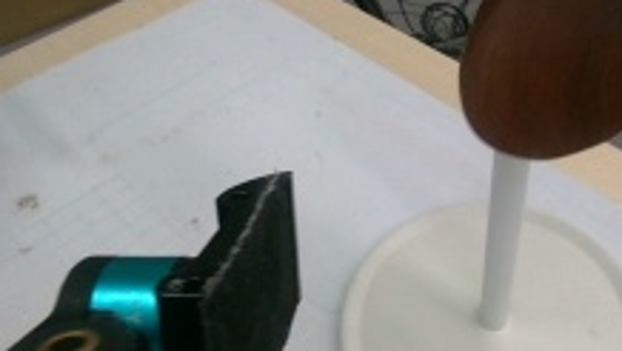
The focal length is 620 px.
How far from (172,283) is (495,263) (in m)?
0.32

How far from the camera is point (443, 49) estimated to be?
1.67m

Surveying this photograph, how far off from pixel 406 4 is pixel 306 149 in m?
1.47

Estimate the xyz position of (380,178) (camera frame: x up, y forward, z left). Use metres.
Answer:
(-0.003, 0.530, -0.062)

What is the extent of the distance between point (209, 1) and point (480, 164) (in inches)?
16.50

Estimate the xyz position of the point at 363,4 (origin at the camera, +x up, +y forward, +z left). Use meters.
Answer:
(0.456, 1.664, -0.147)

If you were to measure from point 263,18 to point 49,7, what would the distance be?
1.51 meters

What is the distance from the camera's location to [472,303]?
415mm

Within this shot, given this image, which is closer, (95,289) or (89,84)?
(95,289)

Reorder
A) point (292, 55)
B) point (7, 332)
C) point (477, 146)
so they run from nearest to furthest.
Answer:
point (7, 332) → point (477, 146) → point (292, 55)

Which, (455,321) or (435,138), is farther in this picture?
(435,138)

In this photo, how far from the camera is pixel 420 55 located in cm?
66.8

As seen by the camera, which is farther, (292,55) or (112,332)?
(292,55)

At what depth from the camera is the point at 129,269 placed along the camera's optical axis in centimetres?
8.1

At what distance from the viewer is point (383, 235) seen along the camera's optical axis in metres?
0.49

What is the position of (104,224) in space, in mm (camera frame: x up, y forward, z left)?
(-41, 548, 169)

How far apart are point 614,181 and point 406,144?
183 millimetres

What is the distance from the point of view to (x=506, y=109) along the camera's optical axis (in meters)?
0.22

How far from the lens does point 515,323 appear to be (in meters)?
0.40

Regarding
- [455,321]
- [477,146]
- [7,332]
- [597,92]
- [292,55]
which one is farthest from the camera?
[292,55]

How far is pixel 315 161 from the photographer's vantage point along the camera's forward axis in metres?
0.56

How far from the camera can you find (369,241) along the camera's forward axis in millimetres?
486

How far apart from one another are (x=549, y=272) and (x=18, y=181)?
0.47 metres
